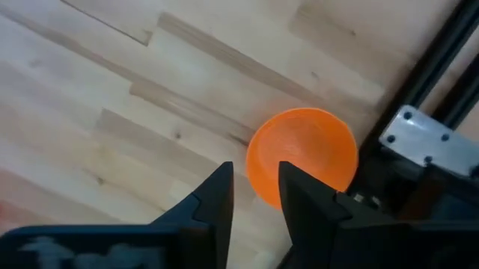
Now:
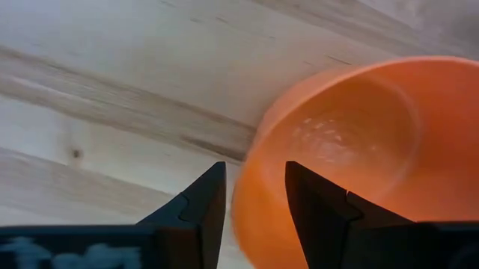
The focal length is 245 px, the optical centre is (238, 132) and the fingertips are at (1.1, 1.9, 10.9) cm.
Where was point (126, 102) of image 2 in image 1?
[207, 115]
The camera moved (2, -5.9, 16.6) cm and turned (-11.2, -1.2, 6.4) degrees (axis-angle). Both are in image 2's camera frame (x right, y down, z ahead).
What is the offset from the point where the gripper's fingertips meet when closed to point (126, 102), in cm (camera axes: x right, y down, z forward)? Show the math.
Match in image 1: (207, 115)
Lens distortion: small
Without the rotation = (207, 115) rotated by (11.2, 1.2, -6.4) degrees = (207, 69)
Disparity in x = 207 - 126 = 81 px
Pixels from centre = 207 - 238 = -31 px
Depth = (focal length * move right - pixels from centre * move ahead) / disparity = (245 * 2 - (-31) * 16.6) / 81 = (490 - (-514.6)) / 81 = 1004.6 / 81 = 12.4 cm
Right of the camera = (x - centre x) * depth / focal length = (126 - 238) * 12.4 / 245 = -5.7 cm
Down from the camera = (y - centre y) * depth / focal length = (102 - 132) * 12.4 / 245 = -1.5 cm
Offset = (right, down, depth) - fingertips = (-5.7, -1.5, 12.4) - (1.1, 1.9, 10.9) = (-6.8, -3.4, 1.5) cm
Would closing now pinch that exact spot? no
